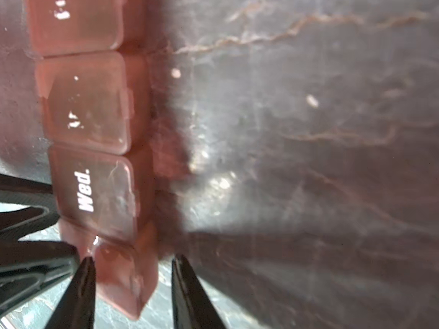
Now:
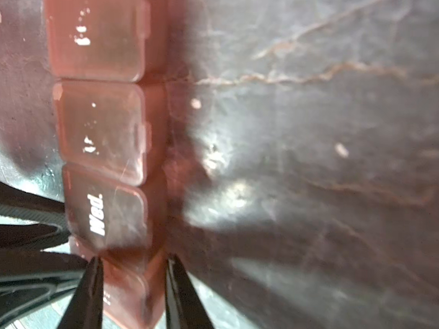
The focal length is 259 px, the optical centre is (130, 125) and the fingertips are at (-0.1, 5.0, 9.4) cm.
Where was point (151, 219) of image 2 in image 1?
[138, 187]
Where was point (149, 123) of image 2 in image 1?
[131, 89]
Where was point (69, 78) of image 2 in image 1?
[51, 55]
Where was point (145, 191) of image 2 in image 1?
[130, 159]
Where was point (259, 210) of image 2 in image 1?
[241, 172]
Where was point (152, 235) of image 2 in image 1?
[139, 204]
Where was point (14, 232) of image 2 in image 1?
[1, 221]
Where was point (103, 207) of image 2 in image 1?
[90, 182]
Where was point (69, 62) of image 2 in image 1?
[50, 38]
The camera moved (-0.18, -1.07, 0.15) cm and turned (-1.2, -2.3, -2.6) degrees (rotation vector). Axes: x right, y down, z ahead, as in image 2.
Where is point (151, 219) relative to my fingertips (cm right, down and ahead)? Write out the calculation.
In image 1: (138, 187)
Lens distortion: small
Corrected for the turn = (138, 187) rotated by (1.2, 2.3, 2.6) degrees = (146, 182)
Shift in y = 182 - 219 = -37 px
Pixels from centre = 182 - 125 = 57 px
Depth = (focal length * move down - pixels from centre * move ahead) / shift = (259 * (-1.07) - 57 * 0.15) / (-37) = (-277.13 - 8.55) / (-37) = -285.68 / (-37) = 7.7 cm
Right of the camera ≈ 0.6 cm
Down from the camera ≈ 2.6 cm
From the fingertips = (right, down, depth) - fingertips = (0.6, 2.6, 7.7) - (-0.1, 5.0, 9.4) = (0.7, -2.4, -1.7) cm
Would closing now pinch that exact spot? no
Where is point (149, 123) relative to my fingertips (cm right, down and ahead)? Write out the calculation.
In image 1: (131, 89)
Lens distortion: small
Corrected for the turn = (131, 89) rotated by (1.2, 2.3, 2.6) degrees = (143, 84)
Shift in y = 84 - 123 = -39 px
Pixels from centre = 84 - 125 = -41 px
Depth = (focal length * move down - pixels from centre * move ahead) / shift = (259 * (-1.07) - (-41) * 0.15) / (-39) = (-277.13 - (-6.15)) / (-39) = -270.98 / (-39) = 6.9 cm
Right of the camera = (x - centre x) * depth / focal length = (149 - 130) * 6.9 / 259 = 0.5 cm
Down from the camera = (y - centre y) * depth / focal length = (123 - 125) * 6.9 / 259 = -0.1 cm
From the fingertips = (right, down, depth) - fingertips = (0.5, -0.1, 6.9) - (-0.1, 5.0, 9.4) = (0.6, -5.1, -2.5) cm
Would closing now pinch that exact spot? no
